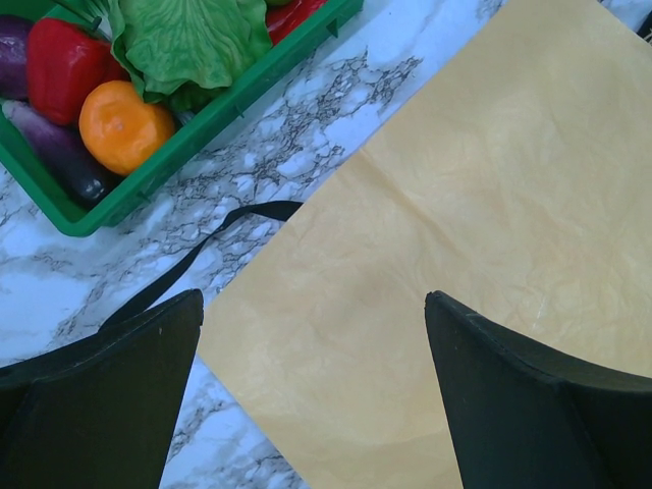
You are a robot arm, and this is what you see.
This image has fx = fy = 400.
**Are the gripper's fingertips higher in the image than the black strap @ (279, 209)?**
no

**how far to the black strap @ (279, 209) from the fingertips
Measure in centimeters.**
around 25.7 cm

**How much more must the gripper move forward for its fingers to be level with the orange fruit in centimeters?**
around 22.0 cm

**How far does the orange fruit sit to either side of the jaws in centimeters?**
left 17.2 cm

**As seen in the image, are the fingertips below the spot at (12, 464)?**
no

